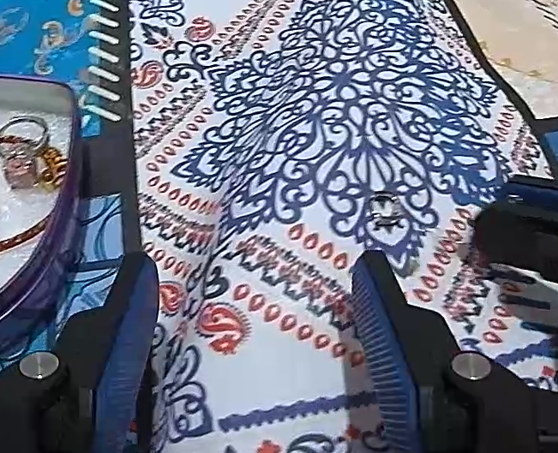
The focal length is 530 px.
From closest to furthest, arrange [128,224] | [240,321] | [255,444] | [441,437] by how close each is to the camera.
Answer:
[441,437], [255,444], [240,321], [128,224]

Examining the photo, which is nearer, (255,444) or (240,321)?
(255,444)

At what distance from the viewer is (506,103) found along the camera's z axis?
0.652 feet

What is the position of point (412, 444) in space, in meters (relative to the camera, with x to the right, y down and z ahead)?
(0.021, 0.035, 0.076)

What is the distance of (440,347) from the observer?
90 millimetres

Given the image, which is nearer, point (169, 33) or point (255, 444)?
point (255, 444)

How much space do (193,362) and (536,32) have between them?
247 mm

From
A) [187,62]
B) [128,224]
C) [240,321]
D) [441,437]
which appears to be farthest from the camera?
[187,62]

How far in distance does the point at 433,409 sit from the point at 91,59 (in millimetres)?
205

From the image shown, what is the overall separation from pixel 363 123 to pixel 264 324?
0.253ft

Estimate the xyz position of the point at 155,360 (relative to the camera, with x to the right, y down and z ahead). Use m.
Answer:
(-0.037, 0.042, 0.157)

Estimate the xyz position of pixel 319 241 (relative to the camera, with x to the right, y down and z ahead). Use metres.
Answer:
(0.012, 0.004, 0.153)

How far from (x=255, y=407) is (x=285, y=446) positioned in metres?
0.013

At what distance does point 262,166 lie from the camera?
0.171 m

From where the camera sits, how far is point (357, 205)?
16.1cm

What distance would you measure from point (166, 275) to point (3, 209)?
5.9cm

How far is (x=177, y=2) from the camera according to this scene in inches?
9.69

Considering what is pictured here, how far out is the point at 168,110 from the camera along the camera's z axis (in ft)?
0.716

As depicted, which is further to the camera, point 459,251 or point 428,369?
point 459,251

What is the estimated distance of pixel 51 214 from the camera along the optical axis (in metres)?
0.150

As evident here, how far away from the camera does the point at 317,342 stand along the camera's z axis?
0.448 ft

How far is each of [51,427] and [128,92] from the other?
0.174 metres

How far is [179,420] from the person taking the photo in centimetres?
12.7
